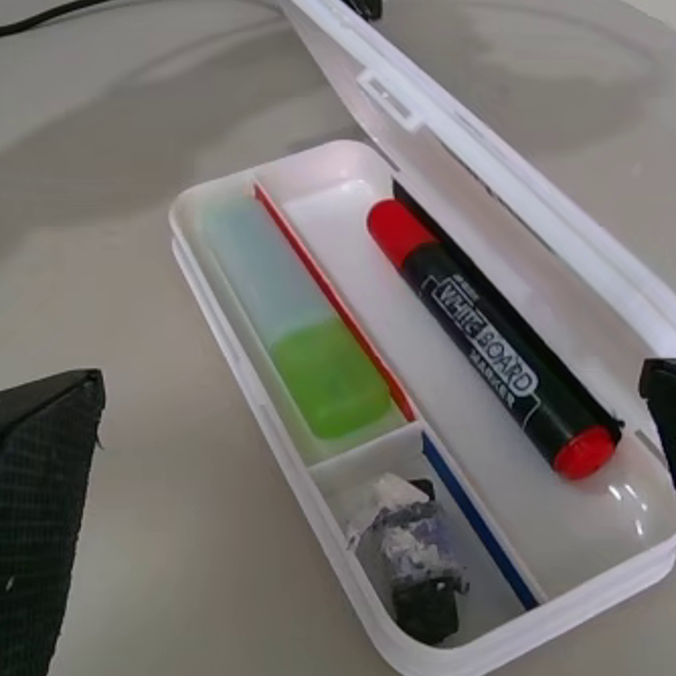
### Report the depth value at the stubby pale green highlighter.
Around 235mm.

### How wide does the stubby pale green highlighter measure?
Around 25mm.

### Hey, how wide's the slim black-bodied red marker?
Around 16mm.

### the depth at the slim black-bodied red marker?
Around 222mm.

